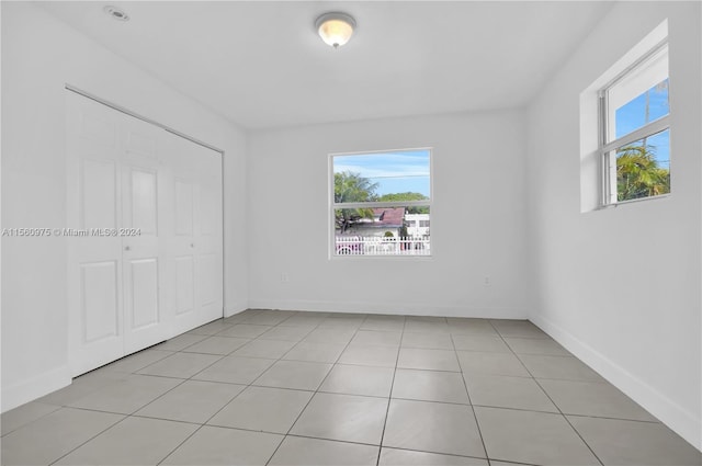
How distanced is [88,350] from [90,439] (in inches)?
42.6

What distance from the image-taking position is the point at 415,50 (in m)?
2.76

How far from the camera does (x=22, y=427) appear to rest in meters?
1.80

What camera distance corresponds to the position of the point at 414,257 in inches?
170

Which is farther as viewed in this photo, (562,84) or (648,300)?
(562,84)

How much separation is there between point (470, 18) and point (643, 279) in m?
2.04

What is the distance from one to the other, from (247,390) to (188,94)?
9.97ft

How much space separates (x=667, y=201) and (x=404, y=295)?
9.52 feet

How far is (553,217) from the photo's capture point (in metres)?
3.29

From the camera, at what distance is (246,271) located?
186 inches

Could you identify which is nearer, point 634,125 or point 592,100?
point 634,125

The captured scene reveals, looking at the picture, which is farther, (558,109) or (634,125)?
(558,109)

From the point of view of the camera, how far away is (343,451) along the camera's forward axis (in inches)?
62.4

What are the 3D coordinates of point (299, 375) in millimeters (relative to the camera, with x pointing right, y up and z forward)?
(-377, -1055, 2465)

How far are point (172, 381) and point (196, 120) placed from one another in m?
2.73

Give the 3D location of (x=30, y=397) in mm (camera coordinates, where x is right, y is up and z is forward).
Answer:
(-1997, -1024, 2074)

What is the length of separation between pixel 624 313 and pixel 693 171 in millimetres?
993

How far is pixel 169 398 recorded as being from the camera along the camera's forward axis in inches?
83.4

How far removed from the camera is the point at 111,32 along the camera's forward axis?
8.11 ft

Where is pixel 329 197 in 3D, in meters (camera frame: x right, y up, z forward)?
(-0.29, 0.48, 4.59)

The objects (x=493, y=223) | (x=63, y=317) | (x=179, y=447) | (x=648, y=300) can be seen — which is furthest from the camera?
(x=493, y=223)

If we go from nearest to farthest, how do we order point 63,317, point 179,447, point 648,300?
point 179,447 < point 648,300 < point 63,317

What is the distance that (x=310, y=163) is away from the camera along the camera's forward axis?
15.1 feet
